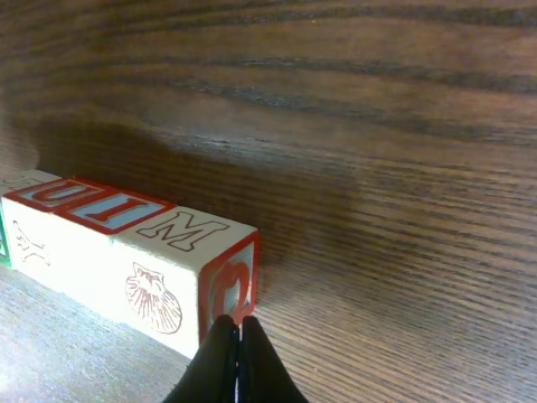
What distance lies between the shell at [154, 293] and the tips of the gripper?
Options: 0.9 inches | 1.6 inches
0.9 inches
